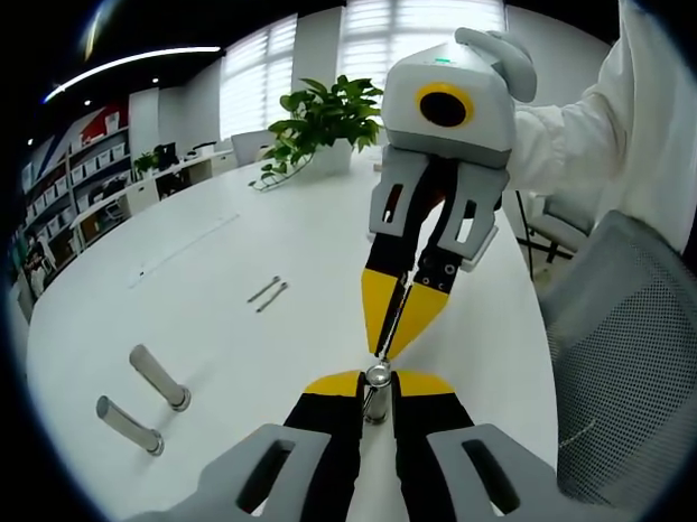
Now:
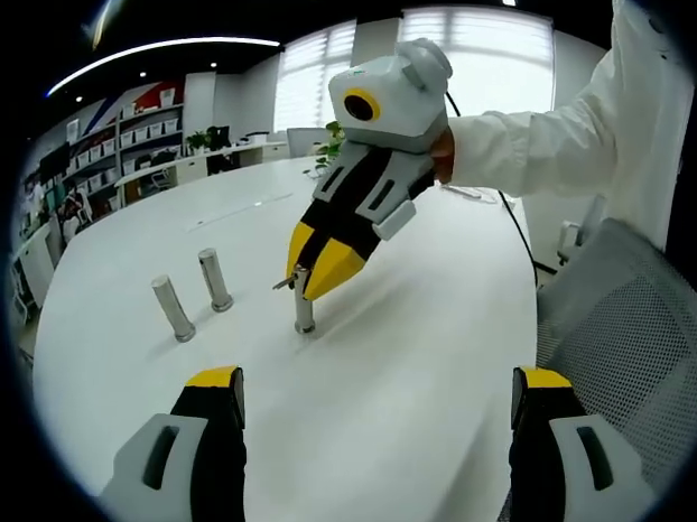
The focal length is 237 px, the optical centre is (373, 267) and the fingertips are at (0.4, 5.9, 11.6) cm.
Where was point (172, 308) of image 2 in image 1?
[128, 428]
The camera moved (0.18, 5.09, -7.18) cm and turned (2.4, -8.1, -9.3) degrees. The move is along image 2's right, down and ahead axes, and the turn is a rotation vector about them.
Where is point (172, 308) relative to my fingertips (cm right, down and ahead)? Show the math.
In image 1: (128, 428)
Lens distortion: too large to triangulate
Depth ≈ 15.2 cm
Right of the camera ≈ -17.8 cm
Down from the camera ≈ 3.6 cm
Offset = (right, down, depth) - fingertips = (-17.8, 3.6, 15.2) - (0.4, 5.9, 11.6) = (-18.2, -2.3, 3.6) cm
If I closed now, would that point be between the fingertips? no
